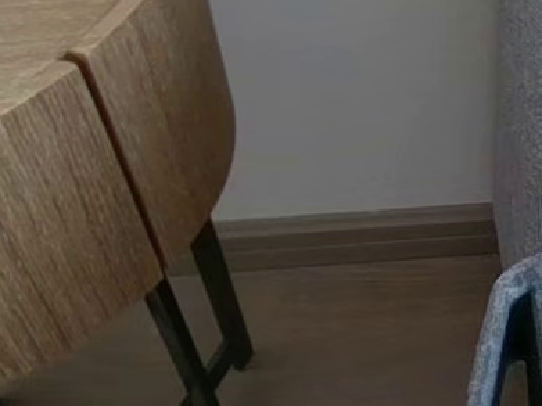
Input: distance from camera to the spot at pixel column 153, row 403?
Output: 978 millimeters
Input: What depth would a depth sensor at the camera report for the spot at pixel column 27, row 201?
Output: 419 millimeters
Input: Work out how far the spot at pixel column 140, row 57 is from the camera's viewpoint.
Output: 436 millimeters
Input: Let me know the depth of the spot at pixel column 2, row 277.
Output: 432 millimeters
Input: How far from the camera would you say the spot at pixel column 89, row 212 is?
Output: 445 millimeters
